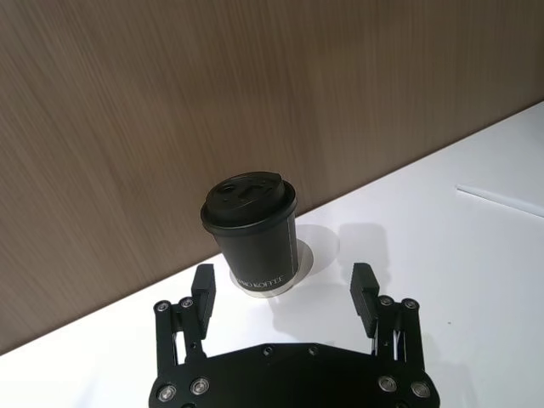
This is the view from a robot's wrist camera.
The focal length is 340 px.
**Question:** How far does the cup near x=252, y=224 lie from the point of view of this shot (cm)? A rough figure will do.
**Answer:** 27 cm or so.

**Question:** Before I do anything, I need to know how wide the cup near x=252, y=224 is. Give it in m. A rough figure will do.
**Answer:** Best guess: 0.07 m.

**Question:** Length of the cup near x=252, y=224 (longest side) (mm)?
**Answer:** That's around 115 mm.

